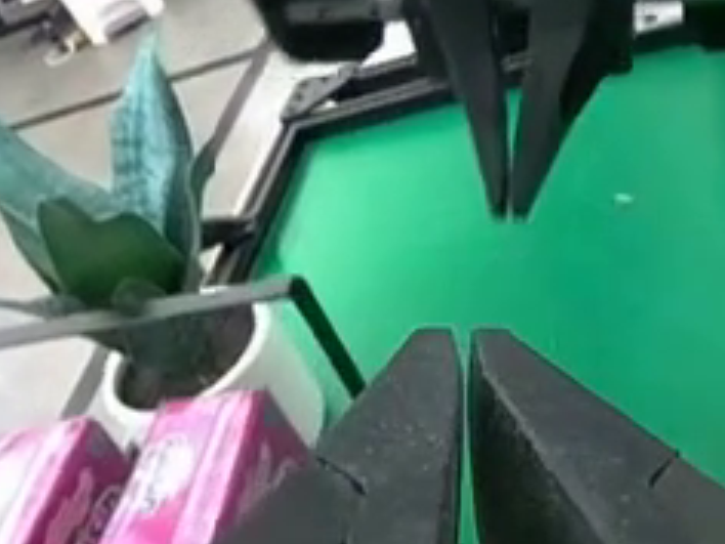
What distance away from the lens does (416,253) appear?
63.9 cm

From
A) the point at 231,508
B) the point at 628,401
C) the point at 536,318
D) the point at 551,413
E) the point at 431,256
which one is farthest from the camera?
the point at 431,256

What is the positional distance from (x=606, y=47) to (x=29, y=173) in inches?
12.23

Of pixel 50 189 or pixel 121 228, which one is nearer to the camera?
pixel 121 228

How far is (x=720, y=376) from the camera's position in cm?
46.8

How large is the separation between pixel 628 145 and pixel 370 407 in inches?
22.80

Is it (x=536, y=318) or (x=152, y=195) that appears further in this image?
(x=536, y=318)

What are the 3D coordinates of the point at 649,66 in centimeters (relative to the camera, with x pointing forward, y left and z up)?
(68.6, -20.1, 14.5)

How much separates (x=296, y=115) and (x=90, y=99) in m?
2.955

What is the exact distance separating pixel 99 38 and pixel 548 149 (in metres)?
3.973

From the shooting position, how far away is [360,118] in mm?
792

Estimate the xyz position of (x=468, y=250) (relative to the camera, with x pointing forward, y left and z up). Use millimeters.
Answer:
(619, -66, 14)

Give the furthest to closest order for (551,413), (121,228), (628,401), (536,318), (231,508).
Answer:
(536,318), (628,401), (121,228), (231,508), (551,413)

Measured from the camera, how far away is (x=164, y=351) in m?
0.503

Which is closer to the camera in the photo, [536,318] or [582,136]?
[536,318]

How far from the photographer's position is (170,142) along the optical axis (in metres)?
0.489

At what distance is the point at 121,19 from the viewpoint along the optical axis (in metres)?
4.030

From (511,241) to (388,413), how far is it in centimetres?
53.1

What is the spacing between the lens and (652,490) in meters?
0.070

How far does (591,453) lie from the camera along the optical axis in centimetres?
7.6

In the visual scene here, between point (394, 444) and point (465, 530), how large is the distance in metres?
0.355

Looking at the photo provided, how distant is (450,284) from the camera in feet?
1.969

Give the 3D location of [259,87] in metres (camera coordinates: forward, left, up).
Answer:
(3.084, 0.321, 0.578)
